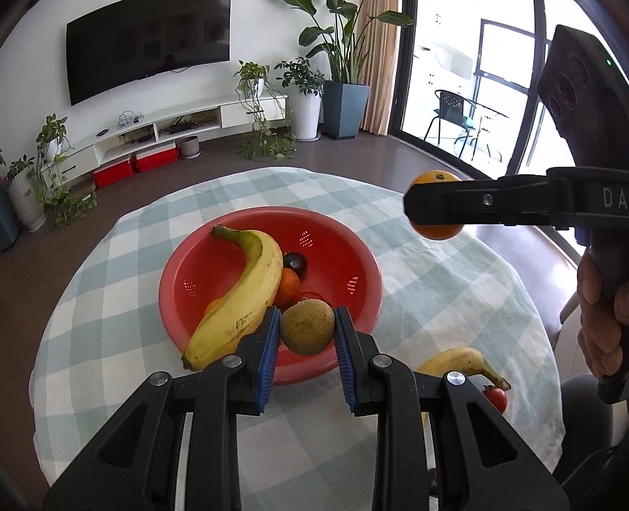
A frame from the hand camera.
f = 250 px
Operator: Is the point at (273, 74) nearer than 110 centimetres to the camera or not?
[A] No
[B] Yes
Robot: A
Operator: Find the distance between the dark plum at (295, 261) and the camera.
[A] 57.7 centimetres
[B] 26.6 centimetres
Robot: B
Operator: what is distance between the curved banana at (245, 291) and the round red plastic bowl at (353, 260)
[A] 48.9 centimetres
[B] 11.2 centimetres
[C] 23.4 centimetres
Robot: B
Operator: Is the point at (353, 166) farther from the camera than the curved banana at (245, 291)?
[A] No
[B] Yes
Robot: B
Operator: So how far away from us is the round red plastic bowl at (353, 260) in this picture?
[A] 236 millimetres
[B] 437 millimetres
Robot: A
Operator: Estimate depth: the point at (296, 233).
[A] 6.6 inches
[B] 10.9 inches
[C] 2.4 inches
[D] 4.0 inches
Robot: B
